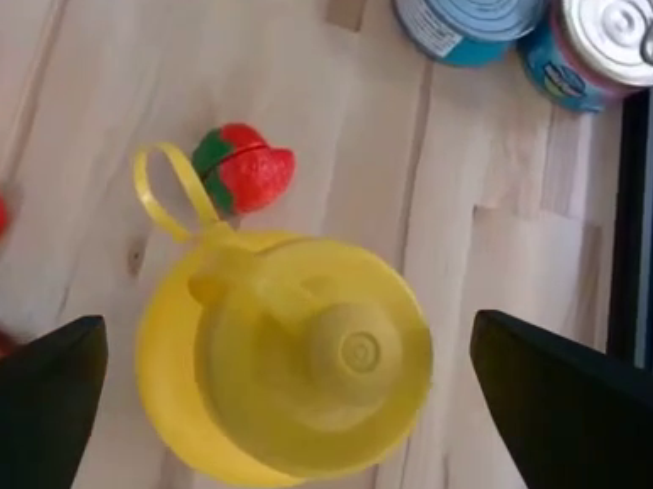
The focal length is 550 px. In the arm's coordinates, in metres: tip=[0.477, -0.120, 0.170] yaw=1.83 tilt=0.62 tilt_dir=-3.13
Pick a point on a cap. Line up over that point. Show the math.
Cap: pixel (339, 347)
Spot straight below the gripper: (305, 344)
Gap right in the image ≈ 0.000 m
Gap up in the image ≈ -0.002 m
Image right, in the arm's axes = (cos(yaw), sin(yaw)) = (cos(1.83), sin(1.83)) = (-0.256, 0.967)
Image up, in the arm's axes = (-sin(yaw), cos(yaw)) = (-0.967, -0.256)
Move = gap right × image right + gap up × image up = 0.000 × (-0.256, 0.967) + (-0.002) × (-0.967, -0.256) = (0.002, 0.001) m
Target = tip + move = (0.477, -0.120) + (0.002, 0.001) = (0.479, -0.119) m
Distance to move = √(0.002² + 0.001²) = 0.002 m
Lined up before moving (within 0.02 m)? 0.002 < 0.02, so yes
